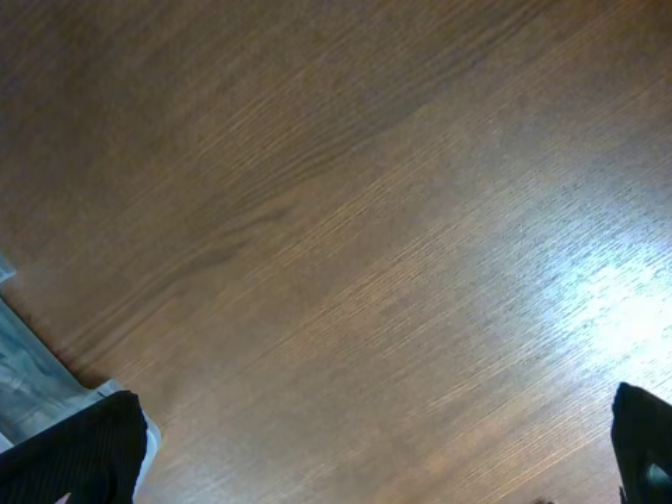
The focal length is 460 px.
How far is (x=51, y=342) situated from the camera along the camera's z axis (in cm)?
36.2

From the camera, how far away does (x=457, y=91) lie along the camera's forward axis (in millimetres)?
297

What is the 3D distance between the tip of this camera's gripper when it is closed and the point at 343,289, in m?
0.240

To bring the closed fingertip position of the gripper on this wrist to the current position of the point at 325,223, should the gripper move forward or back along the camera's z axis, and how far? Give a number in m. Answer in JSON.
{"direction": "forward", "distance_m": 0.230}

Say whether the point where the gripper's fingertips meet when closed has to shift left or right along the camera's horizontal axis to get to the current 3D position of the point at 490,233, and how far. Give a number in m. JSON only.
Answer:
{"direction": "right", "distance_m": 0.105}

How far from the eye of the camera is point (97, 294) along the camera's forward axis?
35.0 centimetres

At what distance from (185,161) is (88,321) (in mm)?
147

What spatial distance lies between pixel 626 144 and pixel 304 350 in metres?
0.271

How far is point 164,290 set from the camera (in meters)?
0.345

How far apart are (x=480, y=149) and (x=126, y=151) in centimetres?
24.5

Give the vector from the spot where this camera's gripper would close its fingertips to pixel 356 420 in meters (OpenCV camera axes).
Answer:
(0.012, 0.099, 0.266)

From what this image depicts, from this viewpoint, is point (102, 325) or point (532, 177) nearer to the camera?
point (532, 177)

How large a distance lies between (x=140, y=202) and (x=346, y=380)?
201 millimetres

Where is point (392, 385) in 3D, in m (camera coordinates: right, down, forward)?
(0.045, 0.104, 0.351)

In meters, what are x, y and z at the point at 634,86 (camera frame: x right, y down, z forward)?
(0.198, -0.110, 0.288)

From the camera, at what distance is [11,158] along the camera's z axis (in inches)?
12.99

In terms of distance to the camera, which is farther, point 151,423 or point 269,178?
point 151,423

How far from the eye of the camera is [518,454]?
1.174 ft

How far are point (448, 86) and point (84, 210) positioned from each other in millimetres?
270

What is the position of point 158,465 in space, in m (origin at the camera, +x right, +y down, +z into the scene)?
(-0.146, 0.177, 0.382)

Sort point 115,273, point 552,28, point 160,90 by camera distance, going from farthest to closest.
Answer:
point 115,273, point 160,90, point 552,28

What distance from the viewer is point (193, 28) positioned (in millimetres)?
301

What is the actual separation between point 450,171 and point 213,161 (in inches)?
6.46

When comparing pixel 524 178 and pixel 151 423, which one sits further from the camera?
pixel 151 423

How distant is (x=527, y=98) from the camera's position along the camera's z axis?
29.5 cm

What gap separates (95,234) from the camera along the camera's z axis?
1.112ft

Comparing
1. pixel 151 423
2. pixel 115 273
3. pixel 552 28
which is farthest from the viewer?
pixel 151 423
